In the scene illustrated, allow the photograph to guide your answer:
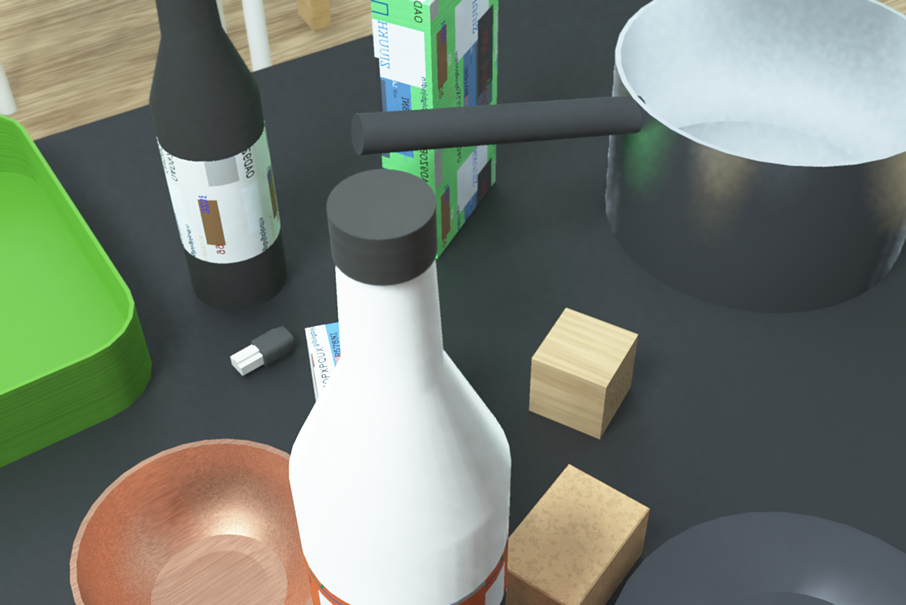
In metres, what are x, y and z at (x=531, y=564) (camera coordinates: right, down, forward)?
(0.036, 0.121, 0.538)

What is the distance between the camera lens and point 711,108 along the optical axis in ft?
2.73

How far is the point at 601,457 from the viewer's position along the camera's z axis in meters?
0.63

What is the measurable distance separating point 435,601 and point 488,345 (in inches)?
12.08

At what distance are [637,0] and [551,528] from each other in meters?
0.56

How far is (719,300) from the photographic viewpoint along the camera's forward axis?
70.9 centimetres

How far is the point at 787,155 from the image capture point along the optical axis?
2.657ft

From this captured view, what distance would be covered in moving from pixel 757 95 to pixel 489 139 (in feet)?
0.90

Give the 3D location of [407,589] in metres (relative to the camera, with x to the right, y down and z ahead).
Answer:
(-0.015, 0.095, 0.387)

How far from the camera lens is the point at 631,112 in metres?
0.67

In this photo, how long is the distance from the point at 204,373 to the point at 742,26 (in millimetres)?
424

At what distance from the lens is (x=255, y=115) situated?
636 mm

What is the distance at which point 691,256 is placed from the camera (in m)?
0.70

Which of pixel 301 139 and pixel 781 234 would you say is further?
pixel 301 139

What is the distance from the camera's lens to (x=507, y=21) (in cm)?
94.6

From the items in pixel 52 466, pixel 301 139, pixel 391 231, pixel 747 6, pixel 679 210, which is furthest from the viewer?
pixel 301 139

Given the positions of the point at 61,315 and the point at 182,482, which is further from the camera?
the point at 61,315
